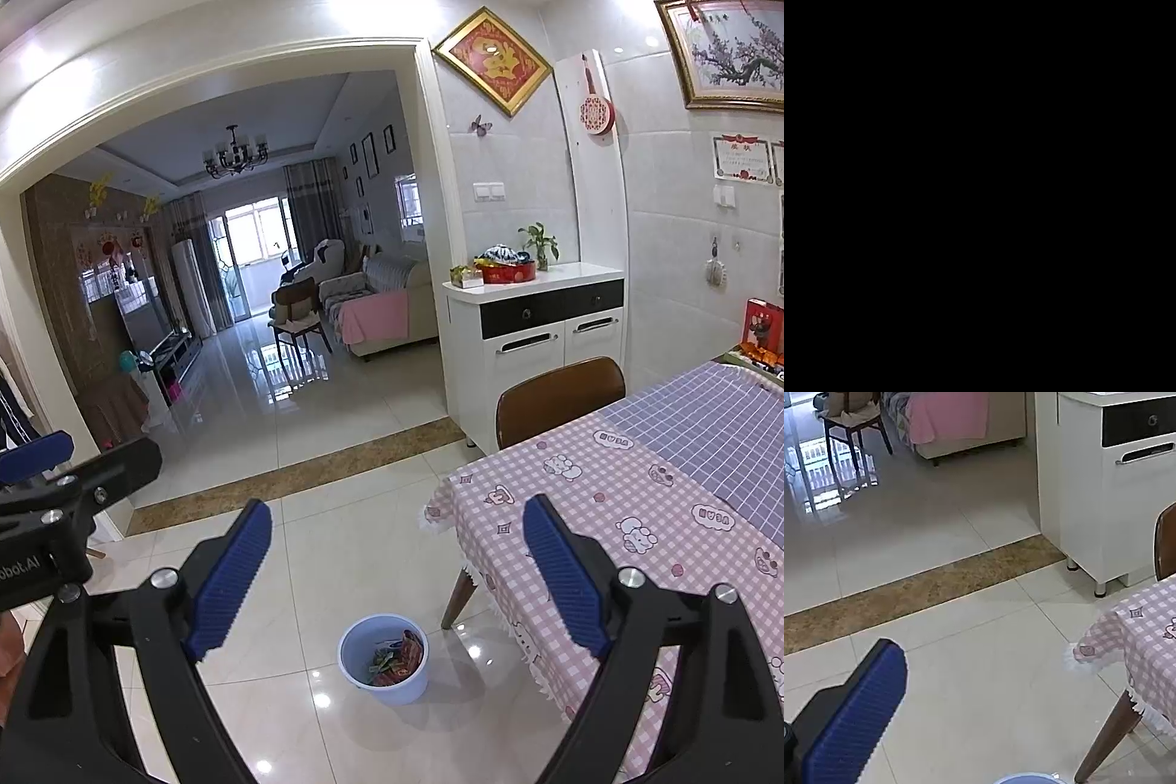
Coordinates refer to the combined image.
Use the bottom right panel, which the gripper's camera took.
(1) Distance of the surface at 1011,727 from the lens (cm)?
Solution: about 138.9 cm
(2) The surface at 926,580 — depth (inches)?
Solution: about 82.0 in
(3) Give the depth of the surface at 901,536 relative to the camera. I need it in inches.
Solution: about 96.2 in
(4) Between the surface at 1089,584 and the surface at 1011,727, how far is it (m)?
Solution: about 0.811 m
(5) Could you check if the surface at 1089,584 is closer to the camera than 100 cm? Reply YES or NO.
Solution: NO
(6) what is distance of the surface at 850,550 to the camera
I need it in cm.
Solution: about 238.2 cm
